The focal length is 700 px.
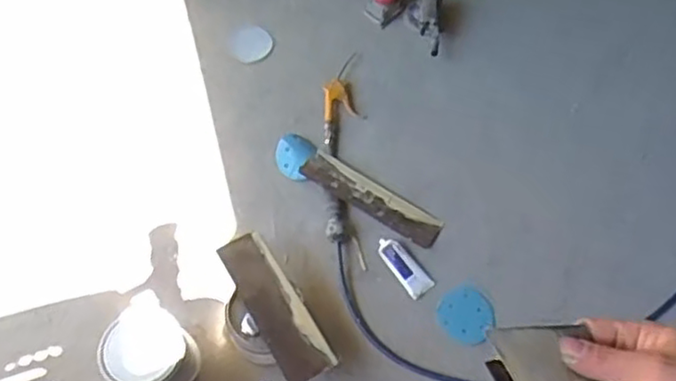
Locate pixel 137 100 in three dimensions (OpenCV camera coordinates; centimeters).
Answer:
(-45.4, -20.4, 158.4)

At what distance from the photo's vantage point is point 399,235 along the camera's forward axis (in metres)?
1.497

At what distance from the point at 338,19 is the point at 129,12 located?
501 mm

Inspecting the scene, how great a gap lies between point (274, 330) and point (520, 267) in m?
0.579

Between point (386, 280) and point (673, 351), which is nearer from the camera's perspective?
point (673, 351)

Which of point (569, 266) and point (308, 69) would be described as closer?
point (569, 266)

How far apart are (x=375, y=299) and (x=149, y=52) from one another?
76.4 centimetres

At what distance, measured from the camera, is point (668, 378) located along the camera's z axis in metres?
0.401

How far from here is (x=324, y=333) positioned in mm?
1367

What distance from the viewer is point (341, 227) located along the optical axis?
57.90 inches

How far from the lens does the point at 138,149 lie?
156.7 centimetres

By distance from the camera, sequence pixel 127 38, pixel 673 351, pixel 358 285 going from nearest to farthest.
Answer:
pixel 673 351 → pixel 358 285 → pixel 127 38

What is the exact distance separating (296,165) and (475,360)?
0.556 metres

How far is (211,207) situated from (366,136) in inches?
15.23

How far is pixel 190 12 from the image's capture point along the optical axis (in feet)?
5.485

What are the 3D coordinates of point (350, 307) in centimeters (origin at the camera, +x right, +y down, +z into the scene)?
(2.4, 23.7, 141.7)

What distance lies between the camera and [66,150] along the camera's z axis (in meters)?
1.525

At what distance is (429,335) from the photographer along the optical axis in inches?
55.14

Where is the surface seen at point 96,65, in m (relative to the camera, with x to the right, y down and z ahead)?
(-0.534, -0.276, 1.547)

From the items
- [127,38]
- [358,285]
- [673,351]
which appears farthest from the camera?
[127,38]

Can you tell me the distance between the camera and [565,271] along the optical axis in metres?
1.510

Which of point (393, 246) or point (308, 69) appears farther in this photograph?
point (308, 69)

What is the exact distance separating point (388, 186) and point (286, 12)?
52.2cm
